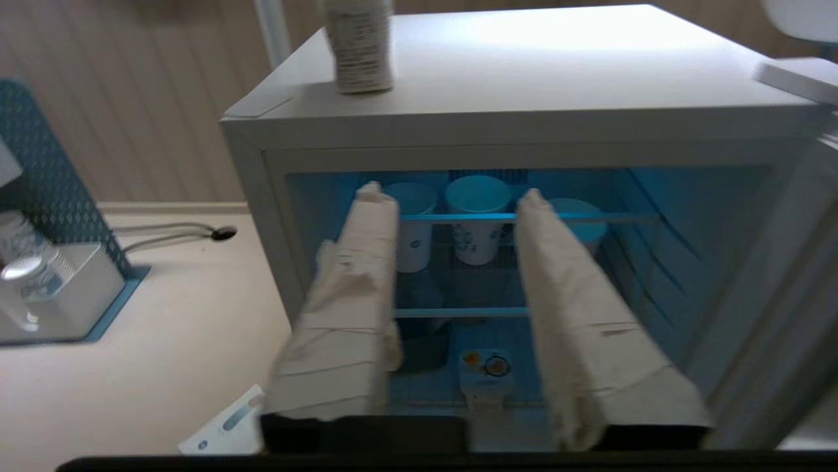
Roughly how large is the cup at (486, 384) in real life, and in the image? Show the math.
Actual size: about 7.9 cm
Edge pixels: (484, 349), (488, 412)
Size in pixels = sqrt((488 - 484)^2 + (412 - 349)^2) = 63 px
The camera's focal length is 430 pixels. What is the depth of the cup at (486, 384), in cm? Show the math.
Depth = focal length * actual size / size in pixels = 430 * 7.9 / 63 = 53.9 cm
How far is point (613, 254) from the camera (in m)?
0.476
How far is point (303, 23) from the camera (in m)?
0.758
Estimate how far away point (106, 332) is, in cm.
73.2
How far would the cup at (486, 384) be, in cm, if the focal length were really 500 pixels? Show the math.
Depth = focal length * actual size / size in pixels = 500 * 7.9 / 63 = 62.7 cm
